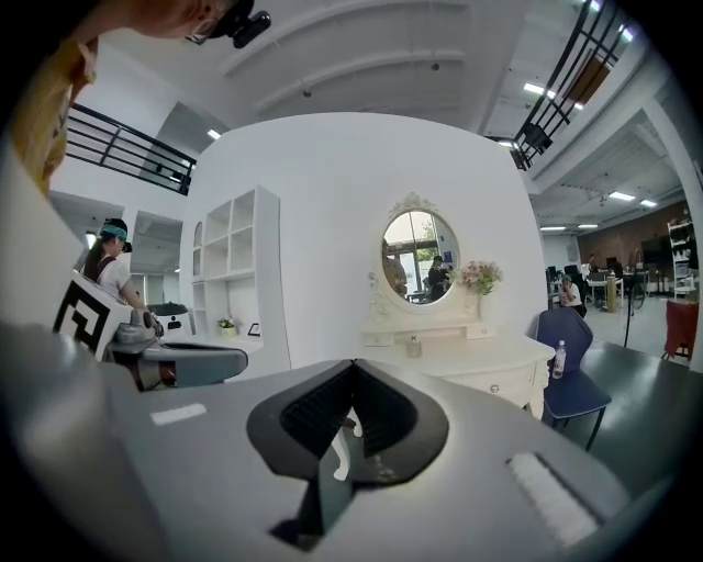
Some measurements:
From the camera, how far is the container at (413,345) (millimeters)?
655 millimeters

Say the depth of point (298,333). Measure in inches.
45 inches

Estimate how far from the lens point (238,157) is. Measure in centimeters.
149 centimeters

